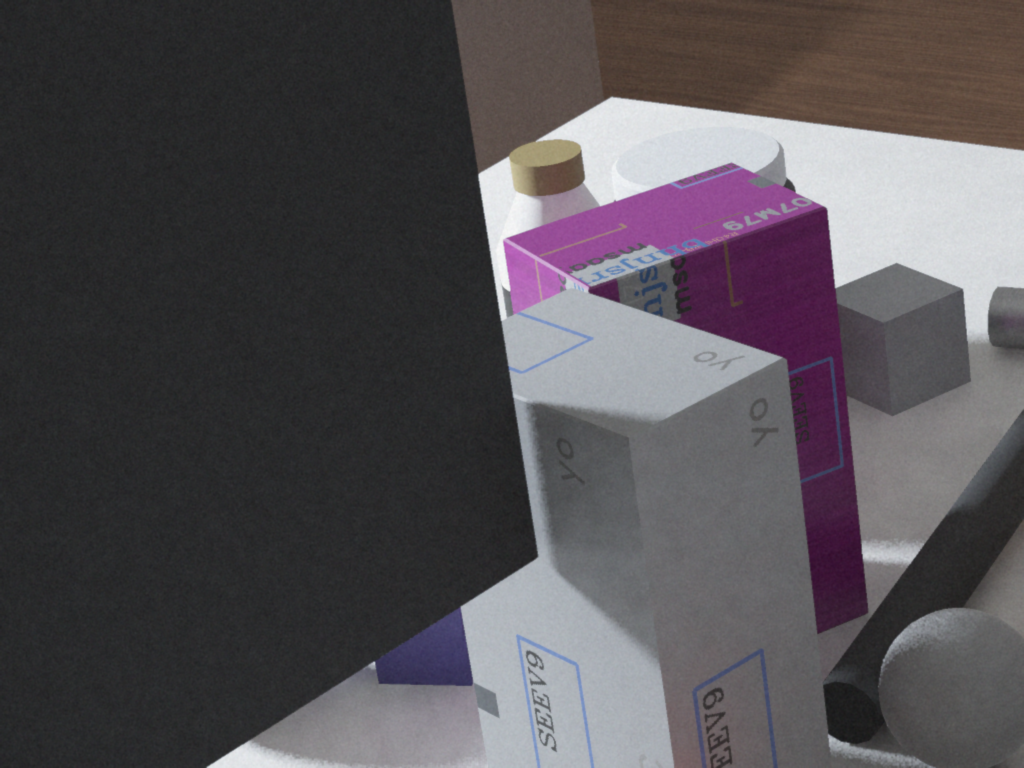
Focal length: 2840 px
In this image, the depth of the ball @ (955, 689) is roughly 92.1 cm.
When the cube @ (902, 338) and the surface at (205, 548) are compared by distance to the camera, the closer is the surface at (205, 548).
Along the camera's viewing axis, the surface at (55, 499) is 74.9 cm out.
